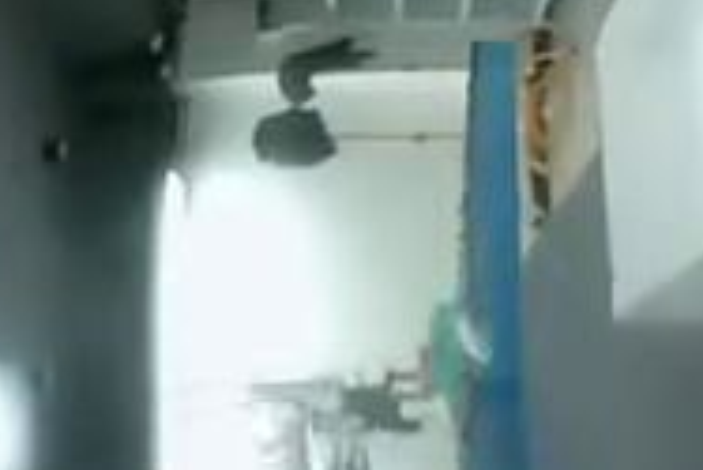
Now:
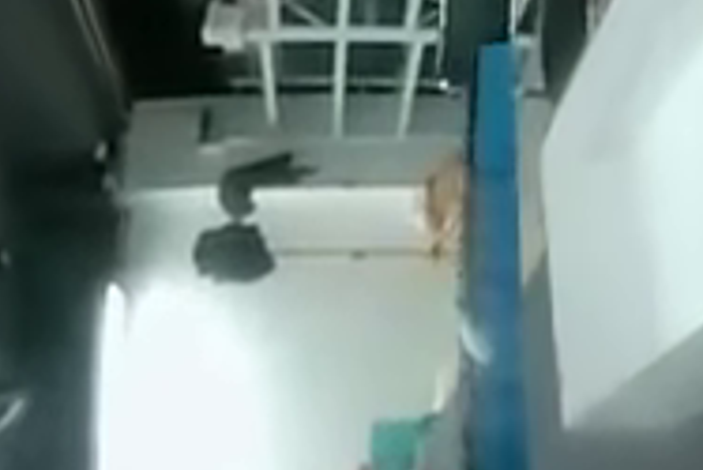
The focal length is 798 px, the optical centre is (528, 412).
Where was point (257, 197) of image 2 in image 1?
[317, 82]
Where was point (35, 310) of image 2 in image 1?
[94, 199]
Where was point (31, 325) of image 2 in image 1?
[90, 214]
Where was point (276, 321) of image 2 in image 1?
[337, 203]
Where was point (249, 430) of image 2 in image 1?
[311, 311]
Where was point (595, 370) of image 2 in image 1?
[645, 263]
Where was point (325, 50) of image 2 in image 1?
out of view
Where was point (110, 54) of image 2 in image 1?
out of view
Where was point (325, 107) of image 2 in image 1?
out of view
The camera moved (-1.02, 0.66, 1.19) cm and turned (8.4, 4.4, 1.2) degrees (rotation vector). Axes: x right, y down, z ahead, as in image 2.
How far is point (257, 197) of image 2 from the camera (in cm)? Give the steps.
In image 1: (317, 82)
Lens distortion: too large to triangulate
Estimated depth ≈ 476.4 cm
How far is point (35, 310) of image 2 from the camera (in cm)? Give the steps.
In image 1: (94, 199)
Lens distortion: too large to triangulate
Estimated depth ≈ 435.4 cm
